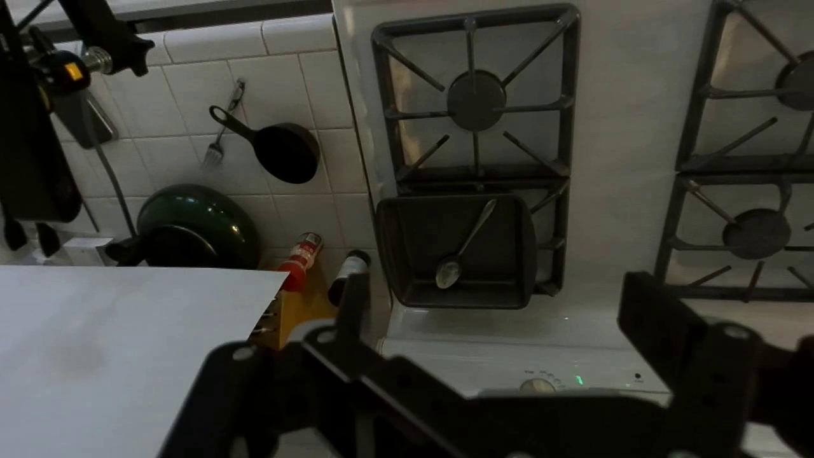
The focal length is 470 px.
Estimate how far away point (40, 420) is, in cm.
48.6
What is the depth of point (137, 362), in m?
0.54
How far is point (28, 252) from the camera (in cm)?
96.2
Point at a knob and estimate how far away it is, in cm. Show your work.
Pixel: (538, 383)
Opposite edges: (521, 385), (553, 385)
Size in pixels = 553 - 521 = 32 px
Actual size ≈ 4.9 cm
Depth = focal length * actual size / size in pixels = 470 * 4.9 / 32 = 72.0 cm
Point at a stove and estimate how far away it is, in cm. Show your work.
Pixel: (479, 97)
Opposite edges: (388, 139), (571, 150)
Size in pixels = sqrt((571 - 388)^2 + (150 - 139)^2) = 183 px
Actual size ≈ 26.8 cm
Depth = focal length * actual size / size in pixels = 470 * 26.8 / 183 = 68.8 cm
